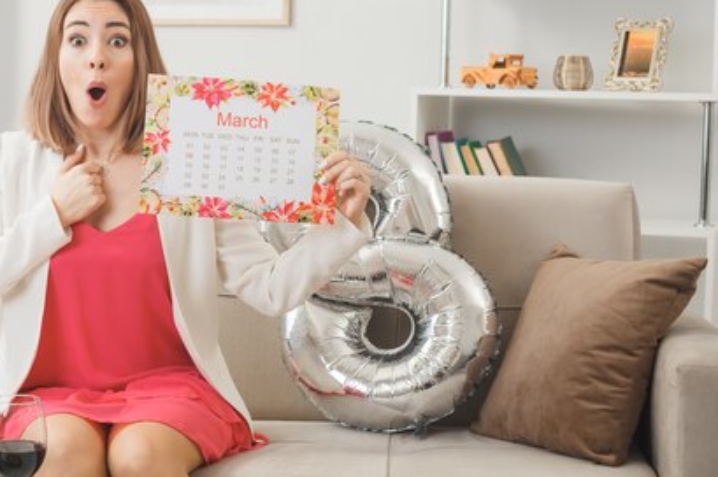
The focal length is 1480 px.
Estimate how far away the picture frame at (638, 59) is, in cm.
412.9
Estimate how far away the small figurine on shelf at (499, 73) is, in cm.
421.9
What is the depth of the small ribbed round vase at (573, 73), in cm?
419.9
